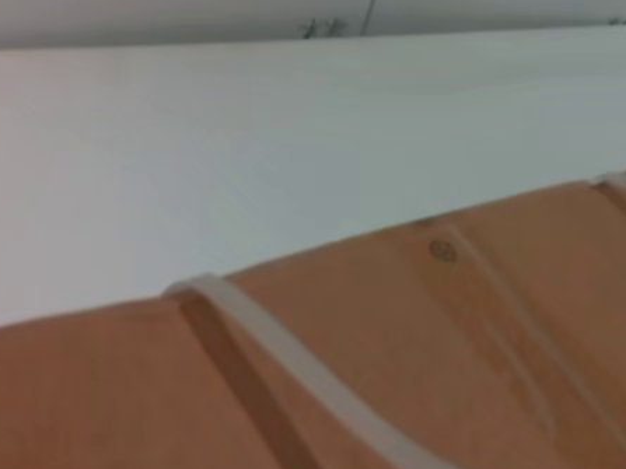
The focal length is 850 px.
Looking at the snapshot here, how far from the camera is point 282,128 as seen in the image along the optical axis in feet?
1.916

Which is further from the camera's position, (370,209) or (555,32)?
(555,32)

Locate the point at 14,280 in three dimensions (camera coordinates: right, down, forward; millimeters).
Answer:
(-143, 22, 421)

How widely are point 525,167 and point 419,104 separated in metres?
0.097

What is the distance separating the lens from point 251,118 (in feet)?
1.917

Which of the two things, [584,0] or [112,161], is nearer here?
[112,161]

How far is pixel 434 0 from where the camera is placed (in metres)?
0.749

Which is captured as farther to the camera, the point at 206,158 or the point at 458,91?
the point at 458,91

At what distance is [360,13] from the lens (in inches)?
28.34

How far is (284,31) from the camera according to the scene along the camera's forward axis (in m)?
0.697

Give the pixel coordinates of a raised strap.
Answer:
(332,408)

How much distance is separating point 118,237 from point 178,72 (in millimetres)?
189

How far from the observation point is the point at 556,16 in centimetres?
84.2

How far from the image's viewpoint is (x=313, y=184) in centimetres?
54.1

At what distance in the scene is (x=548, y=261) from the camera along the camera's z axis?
1.549 feet

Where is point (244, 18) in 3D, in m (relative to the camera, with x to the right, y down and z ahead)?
(-0.053, -0.169, 0.670)

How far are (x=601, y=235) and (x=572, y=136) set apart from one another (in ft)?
0.637

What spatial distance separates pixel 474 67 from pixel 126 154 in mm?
343
